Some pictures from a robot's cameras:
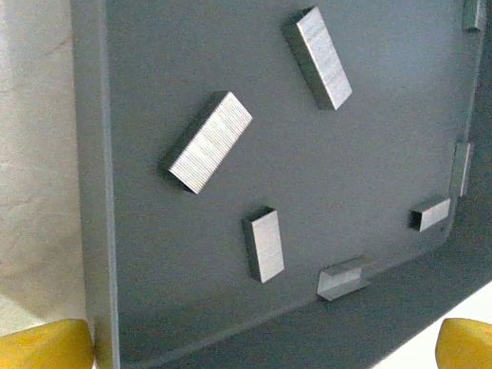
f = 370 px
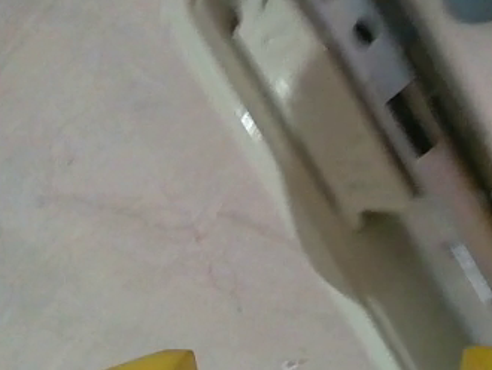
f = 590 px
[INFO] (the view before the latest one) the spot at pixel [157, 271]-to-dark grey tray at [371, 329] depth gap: 36mm
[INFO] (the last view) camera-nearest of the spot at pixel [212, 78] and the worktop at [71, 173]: the spot at pixel [212, 78]
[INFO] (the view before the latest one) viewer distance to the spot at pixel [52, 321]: 102mm
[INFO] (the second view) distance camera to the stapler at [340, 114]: 86mm
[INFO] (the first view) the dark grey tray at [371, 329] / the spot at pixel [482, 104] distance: 184mm
